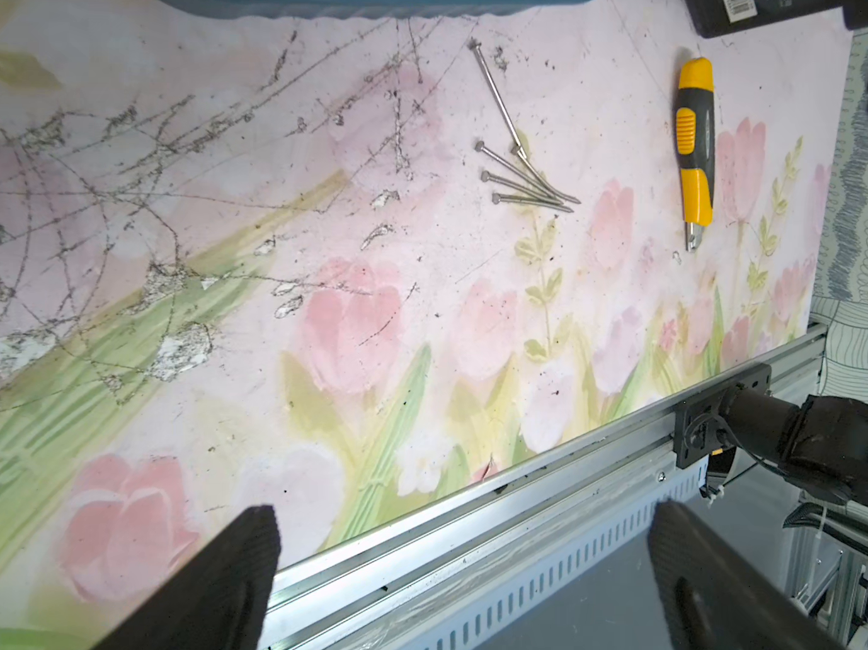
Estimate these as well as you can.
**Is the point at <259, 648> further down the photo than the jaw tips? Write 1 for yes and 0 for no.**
1

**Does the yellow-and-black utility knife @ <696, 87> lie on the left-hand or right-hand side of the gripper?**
right

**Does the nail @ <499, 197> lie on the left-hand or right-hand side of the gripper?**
right

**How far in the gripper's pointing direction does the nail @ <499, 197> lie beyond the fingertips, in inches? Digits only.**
8.1

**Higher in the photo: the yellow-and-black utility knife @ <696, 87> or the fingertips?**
the yellow-and-black utility knife @ <696, 87>

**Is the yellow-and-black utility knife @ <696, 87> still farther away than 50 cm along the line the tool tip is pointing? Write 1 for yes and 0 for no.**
0

